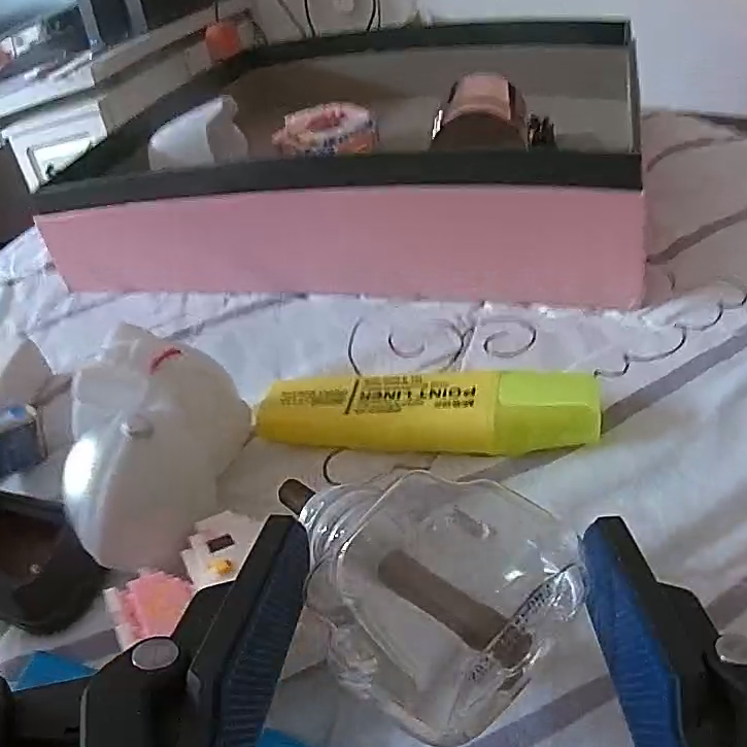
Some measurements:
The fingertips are 0.022 m off the table.
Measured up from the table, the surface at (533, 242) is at 0.023 m.
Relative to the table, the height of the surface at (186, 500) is 0.020 m.
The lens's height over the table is 0.135 m.
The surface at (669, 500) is 0.000 m above the table.
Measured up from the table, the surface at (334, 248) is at 0.019 m.
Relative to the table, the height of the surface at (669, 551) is 0.000 m.
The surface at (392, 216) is 0.032 m above the table.
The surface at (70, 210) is 0.044 m above the table.
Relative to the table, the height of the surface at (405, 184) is 0.044 m.
